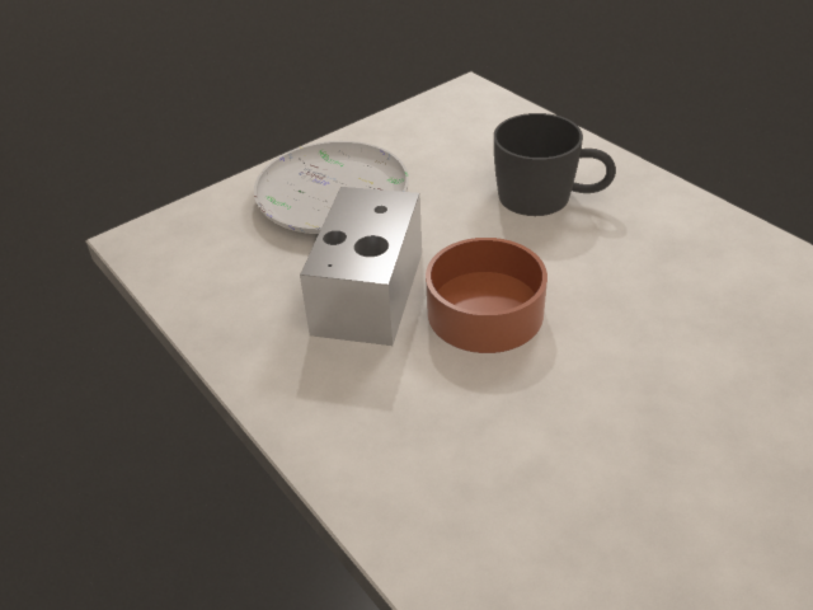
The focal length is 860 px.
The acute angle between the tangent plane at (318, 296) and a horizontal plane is 90 degrees.
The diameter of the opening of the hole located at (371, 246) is 1.3 in.
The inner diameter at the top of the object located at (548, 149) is 3.4 in.
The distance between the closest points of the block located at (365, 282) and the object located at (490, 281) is 0.8 in.
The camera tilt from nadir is 48 degrees.
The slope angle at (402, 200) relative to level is 0 degrees.
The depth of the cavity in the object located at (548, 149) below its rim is 2.8 in.
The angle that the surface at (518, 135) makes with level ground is 86 degrees.
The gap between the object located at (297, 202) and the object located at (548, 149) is 3.7 in.
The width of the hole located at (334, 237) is 0.9 in.
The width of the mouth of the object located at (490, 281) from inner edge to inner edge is 3.9 in.
